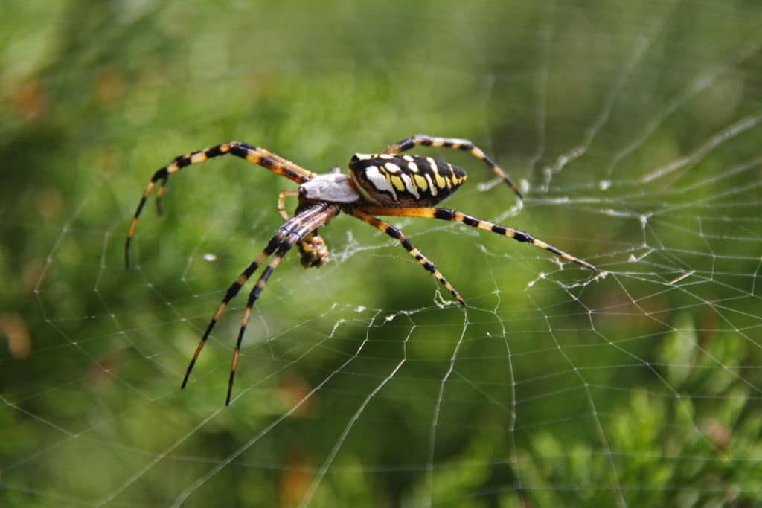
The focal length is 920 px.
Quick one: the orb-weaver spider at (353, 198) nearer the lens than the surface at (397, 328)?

nope

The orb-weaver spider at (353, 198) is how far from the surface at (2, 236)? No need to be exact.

The Euclidean distance from the surface at (2, 236) to the orb-weaver spider at (353, 198) measures 48 mm.

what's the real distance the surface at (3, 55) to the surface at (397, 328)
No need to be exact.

The distance from the surface at (3, 55) to the surface at (397, 328) is 61 mm.

